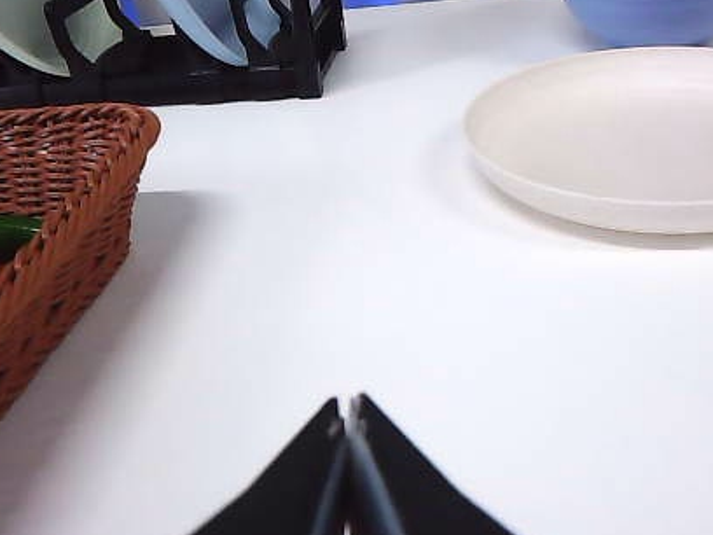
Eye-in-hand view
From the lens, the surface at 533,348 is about 31 centimeters away.
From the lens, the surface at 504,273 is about 36 centimeters away.
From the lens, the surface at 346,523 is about 12 centimeters away.
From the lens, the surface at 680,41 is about 54 centimeters away.
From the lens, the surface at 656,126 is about 46 centimeters away.
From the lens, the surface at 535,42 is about 62 centimeters away.
